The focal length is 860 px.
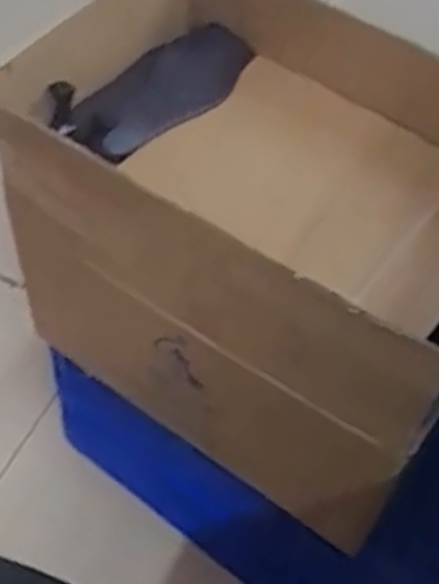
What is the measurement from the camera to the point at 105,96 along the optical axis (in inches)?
35.34

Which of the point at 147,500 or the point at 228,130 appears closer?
the point at 228,130

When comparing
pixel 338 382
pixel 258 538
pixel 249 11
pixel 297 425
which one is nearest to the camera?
pixel 338 382

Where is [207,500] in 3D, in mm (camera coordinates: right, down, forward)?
(-16, 272, 1118)

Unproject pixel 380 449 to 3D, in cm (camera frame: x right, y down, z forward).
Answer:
(13.1, 12.8, 69.7)

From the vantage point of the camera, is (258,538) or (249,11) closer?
(249,11)

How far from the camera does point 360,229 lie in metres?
0.94

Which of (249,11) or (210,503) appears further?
(210,503)

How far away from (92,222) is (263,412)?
230 mm

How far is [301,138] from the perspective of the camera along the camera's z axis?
36.85 inches

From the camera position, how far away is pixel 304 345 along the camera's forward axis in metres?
0.67

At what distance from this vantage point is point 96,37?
89.8cm

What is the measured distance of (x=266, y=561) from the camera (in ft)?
3.62

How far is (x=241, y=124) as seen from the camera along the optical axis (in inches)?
38.02

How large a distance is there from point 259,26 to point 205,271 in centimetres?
33.2

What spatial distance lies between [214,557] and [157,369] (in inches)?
16.26

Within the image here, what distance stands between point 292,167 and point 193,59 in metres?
0.17

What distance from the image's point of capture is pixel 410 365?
60.6cm

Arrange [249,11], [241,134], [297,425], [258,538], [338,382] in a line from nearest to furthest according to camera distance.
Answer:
[338,382] < [297,425] < [249,11] < [241,134] < [258,538]

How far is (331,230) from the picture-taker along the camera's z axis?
0.97 m

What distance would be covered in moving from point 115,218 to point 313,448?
269mm

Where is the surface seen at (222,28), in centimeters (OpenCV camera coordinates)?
(0.3, -27.0, 89.1)

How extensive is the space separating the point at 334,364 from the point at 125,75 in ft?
1.37
